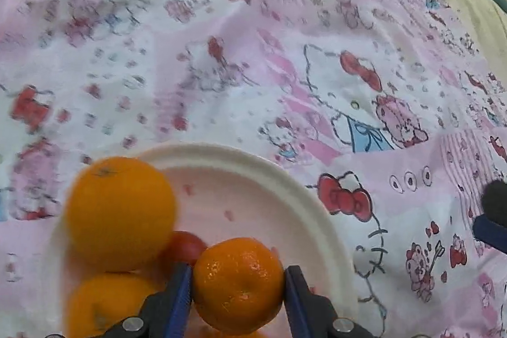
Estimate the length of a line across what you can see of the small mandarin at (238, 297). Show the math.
Real size ≈ 4.5 cm
Endpoints: (238, 237), (238, 335)
Size in the image = 335 - 237 = 98 px
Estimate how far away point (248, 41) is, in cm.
24.6
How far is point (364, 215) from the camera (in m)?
0.19
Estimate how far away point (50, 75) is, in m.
0.19
